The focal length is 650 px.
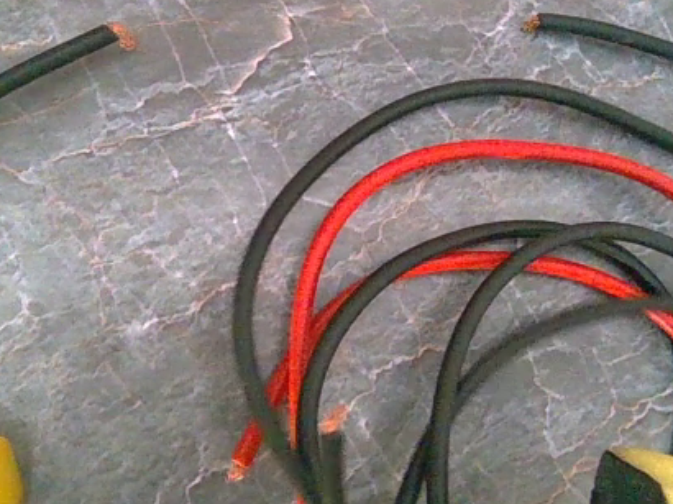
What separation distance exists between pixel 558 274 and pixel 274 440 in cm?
5.9

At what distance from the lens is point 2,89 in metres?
0.101

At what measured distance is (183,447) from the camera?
101 millimetres

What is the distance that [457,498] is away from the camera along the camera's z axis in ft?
0.363

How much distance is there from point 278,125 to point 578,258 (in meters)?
0.061

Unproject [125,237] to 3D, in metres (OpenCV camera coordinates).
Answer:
(-0.035, -0.002, 0.104)

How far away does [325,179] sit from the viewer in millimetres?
114

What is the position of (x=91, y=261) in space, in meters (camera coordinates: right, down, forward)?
(-0.040, 0.002, 0.102)

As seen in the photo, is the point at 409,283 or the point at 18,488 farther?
the point at 409,283

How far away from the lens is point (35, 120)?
0.103 metres

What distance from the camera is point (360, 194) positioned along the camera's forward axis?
0.372 feet

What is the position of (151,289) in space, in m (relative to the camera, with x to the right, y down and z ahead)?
(-0.030, 0.006, 0.103)

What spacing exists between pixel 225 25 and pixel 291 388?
64mm

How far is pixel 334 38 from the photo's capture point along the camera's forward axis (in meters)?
0.119

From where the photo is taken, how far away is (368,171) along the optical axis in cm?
11.6

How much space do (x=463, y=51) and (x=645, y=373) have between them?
69 mm

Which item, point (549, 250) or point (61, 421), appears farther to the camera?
point (549, 250)

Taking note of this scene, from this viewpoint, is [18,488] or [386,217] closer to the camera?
[18,488]

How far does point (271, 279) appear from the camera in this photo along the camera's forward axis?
4.28 inches
